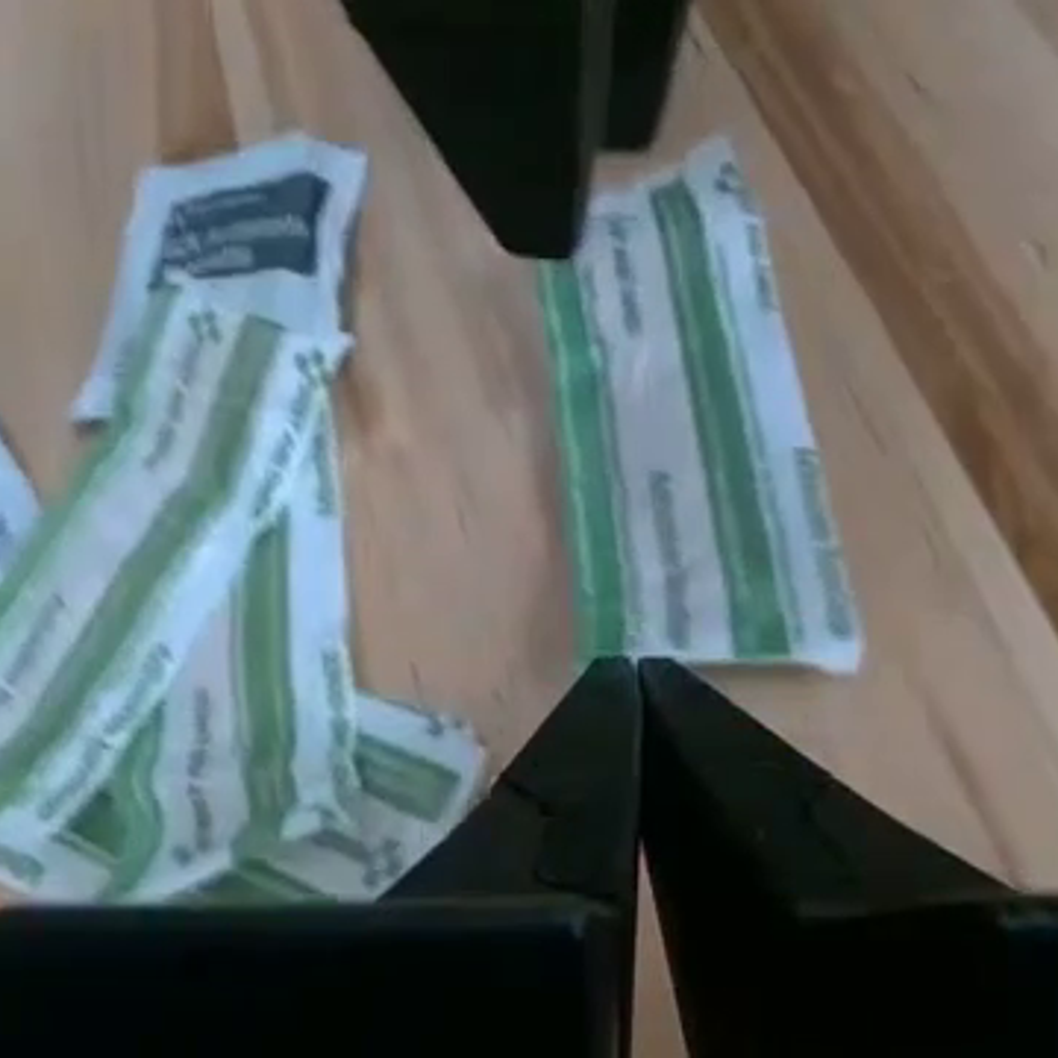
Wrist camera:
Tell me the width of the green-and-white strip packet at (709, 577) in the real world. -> ~34 mm
